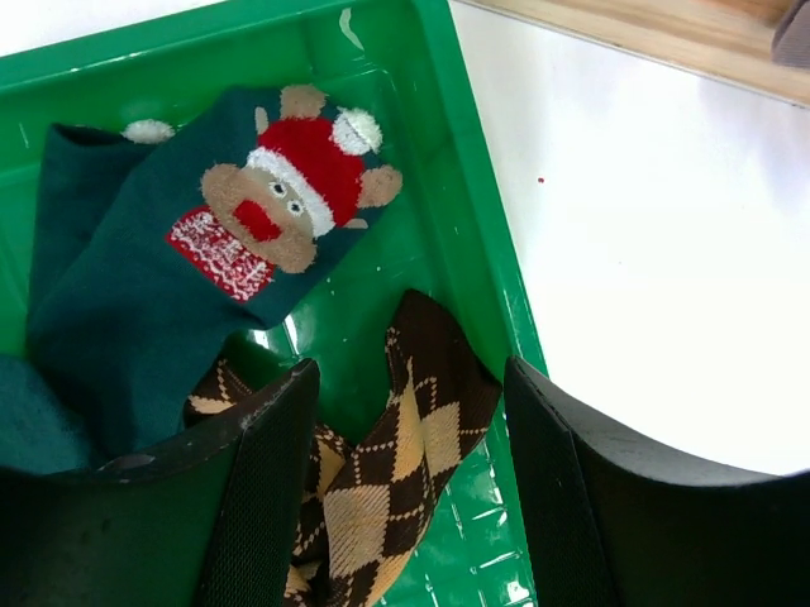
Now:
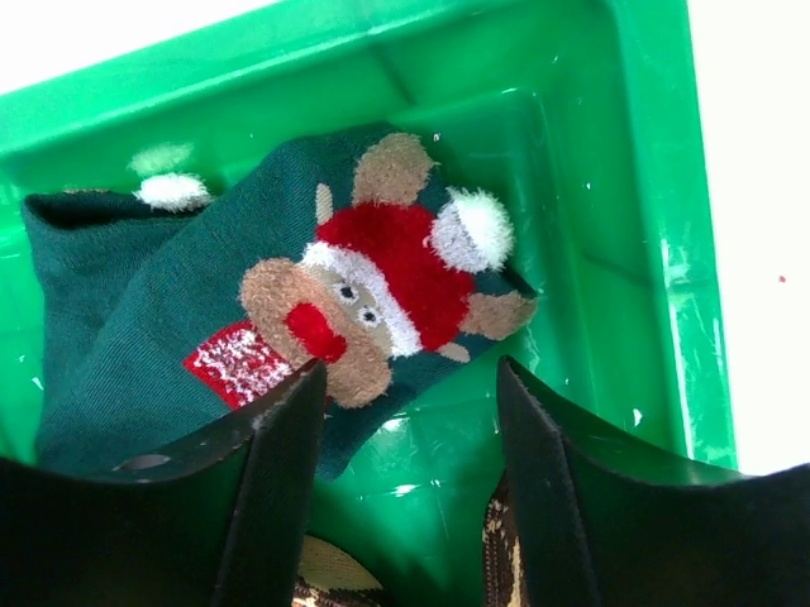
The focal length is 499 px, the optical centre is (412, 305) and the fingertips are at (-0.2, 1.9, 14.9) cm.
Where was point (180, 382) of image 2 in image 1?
[161, 253]
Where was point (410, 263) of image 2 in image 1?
[320, 161]
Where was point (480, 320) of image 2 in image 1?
[370, 194]
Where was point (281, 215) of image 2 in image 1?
[231, 132]
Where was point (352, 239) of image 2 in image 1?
[281, 144]
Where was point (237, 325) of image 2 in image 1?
[199, 208]
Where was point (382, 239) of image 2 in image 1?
[300, 144]
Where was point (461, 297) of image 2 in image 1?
[356, 179]
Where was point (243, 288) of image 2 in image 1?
[203, 182]
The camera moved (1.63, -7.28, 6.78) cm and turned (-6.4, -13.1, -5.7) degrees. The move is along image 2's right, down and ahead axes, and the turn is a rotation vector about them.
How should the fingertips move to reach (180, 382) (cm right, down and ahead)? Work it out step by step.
In image 1: (161, 253)
Lens distortion: small
Without the rotation = (161, 253) rotated by (6.4, 13.1, 5.7) degrees = (296, 184)
Shift in y = 184 - 382 = -198 px
Pixels from centre = 184 - 305 = -121 px
Depth = (focal length * move down - pixels from centre * move ahead) / shift = (499 * (-7.28) - (-121) * 6.78) / (-198) = (-3632.72 - (-820.38)) / (-198) = -2812.34 / (-198) = 14.2 cm
Right of the camera = (x - centre x) * depth / focal length = (180 - 412) * 14.2 / 499 = -6.6 cm
Down from the camera = (y - centre y) * depth / focal length = (382 - 305) * 14.2 / 499 = 2.2 cm
Offset = (right, down, depth) - fingertips = (-6.6, 2.2, 14.2) - (-0.2, 1.9, 14.9) = (-6.4, 0.3, -0.7) cm
Between the fingers? no
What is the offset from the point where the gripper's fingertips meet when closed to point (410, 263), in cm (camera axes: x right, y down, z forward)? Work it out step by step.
In image 1: (320, 161)
Lens distortion: small
Without the rotation = (320, 161) rotated by (6.4, 13.1, 5.7) degrees = (452, 97)
Shift in y = 97 - 263 = -166 px
Pixels from centre = 97 - 305 = -208 px
Depth = (focal length * move down - pixels from centre * move ahead) / shift = (499 * (-7.28) - (-208) * 6.78) / (-166) = (-3632.72 - (-1410.24)) / (-166) = -2222.48 / (-166) = 13.4 cm
Right of the camera = (x - centre x) * depth / focal length = (410 - 412) * 13.4 / 499 = -0.1 cm
Down from the camera = (y - centre y) * depth / focal length = (263 - 305) * 13.4 / 499 = -1.1 cm
Offset = (right, down, depth) - fingertips = (-0.1, -1.1, 13.4) - (-0.2, 1.9, 14.9) = (0.1, -3.0, -1.5) cm
Between the fingers? no
